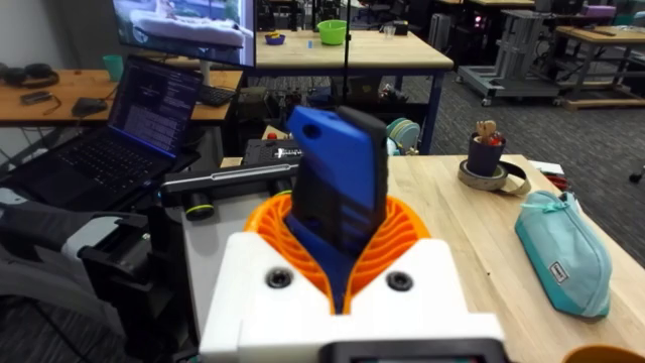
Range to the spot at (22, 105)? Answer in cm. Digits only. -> 139.2
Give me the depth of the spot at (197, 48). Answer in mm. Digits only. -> 1408
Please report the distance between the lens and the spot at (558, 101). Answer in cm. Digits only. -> 363.4
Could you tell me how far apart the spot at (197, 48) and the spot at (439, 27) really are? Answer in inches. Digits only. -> 158.1
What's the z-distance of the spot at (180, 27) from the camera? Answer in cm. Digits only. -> 138.8
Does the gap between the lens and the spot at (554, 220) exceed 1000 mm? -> no
